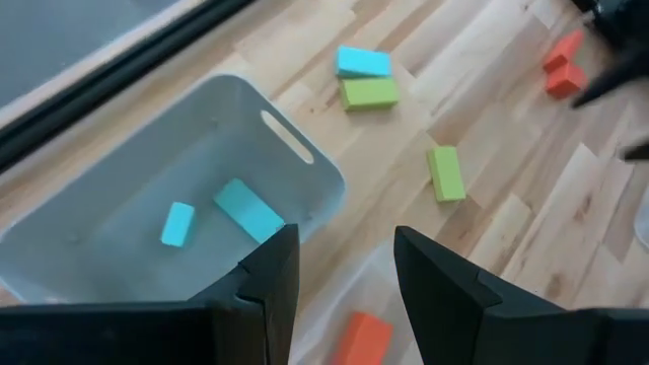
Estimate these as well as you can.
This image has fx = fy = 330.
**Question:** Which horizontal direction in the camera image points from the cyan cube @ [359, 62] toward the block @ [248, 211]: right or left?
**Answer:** left

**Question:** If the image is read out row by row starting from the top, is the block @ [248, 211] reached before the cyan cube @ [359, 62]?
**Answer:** no

